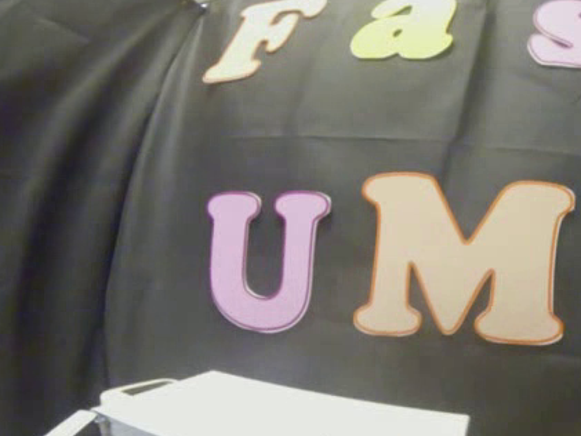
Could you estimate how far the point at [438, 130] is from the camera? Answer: The depth is 0.802 m.
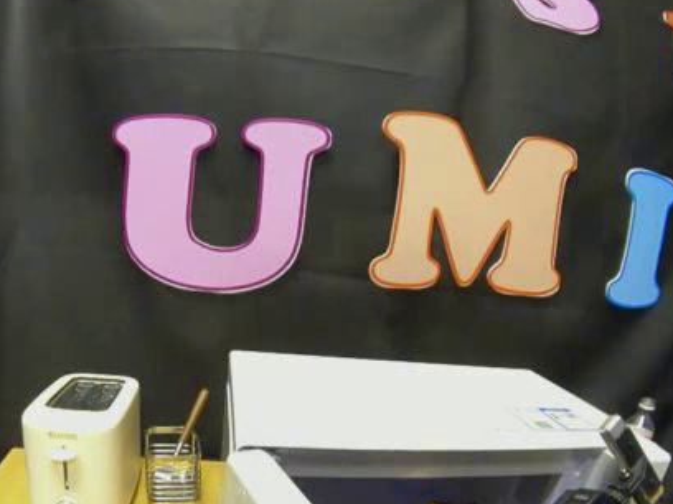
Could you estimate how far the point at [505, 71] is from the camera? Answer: The depth is 0.820 m.
